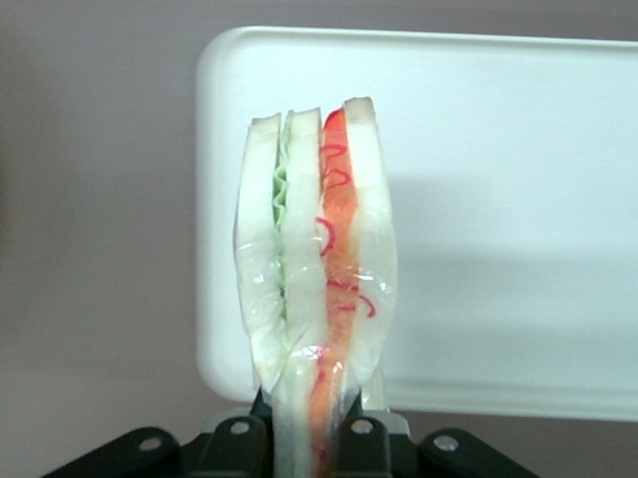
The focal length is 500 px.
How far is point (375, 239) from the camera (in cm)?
13.9
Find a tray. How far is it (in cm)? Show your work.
Location: (559, 209)
Endpoints: (468, 413), (484, 35)
Apparent size = √((484 − 468)² + (413 − 35)²) = 378 px
Actual size ≈ 27.2 cm
Depth = focal length × actual size ÷ apparent size = 500 × 27.2 ÷ 378 = 36.0 cm
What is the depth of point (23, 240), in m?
0.370
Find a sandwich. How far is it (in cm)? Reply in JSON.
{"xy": [315, 286], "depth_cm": 13.2}
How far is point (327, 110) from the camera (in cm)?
34.8
